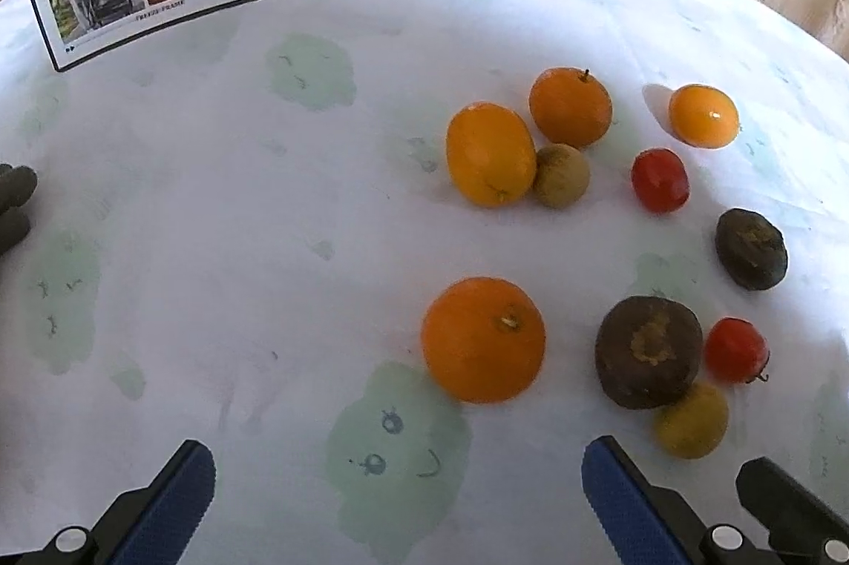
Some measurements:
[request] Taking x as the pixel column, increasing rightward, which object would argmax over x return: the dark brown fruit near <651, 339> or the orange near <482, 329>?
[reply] the dark brown fruit
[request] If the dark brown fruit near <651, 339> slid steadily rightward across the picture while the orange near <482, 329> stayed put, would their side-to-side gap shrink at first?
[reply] no
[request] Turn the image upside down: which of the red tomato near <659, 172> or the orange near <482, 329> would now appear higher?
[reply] the orange
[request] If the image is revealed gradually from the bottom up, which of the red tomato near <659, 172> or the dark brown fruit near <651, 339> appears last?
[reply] the red tomato
